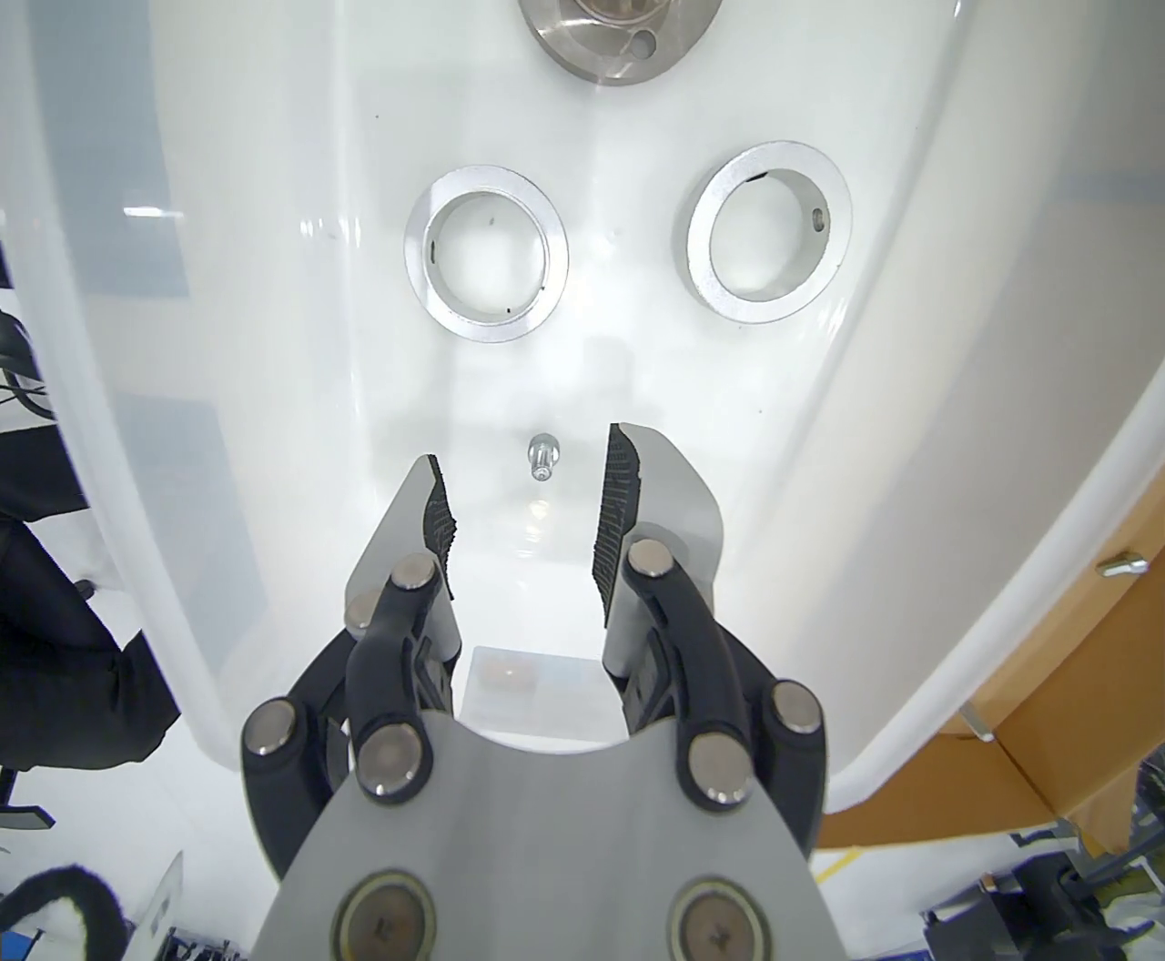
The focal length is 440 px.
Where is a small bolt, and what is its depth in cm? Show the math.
Position in the image: (541, 453)
Edges: (543, 433), (543, 481)
Span in the image = 481 - 433 = 48 px
Actual span ~ 1.9 cm
Depth = focal length * actual span / span in the image = 440 * 1.9 / 48 = 17.4 cm
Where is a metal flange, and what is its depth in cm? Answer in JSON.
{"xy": [619, 36], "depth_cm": 10.7}
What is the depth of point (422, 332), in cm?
15.6
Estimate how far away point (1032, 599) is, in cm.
8.9
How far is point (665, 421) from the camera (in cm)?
17.2
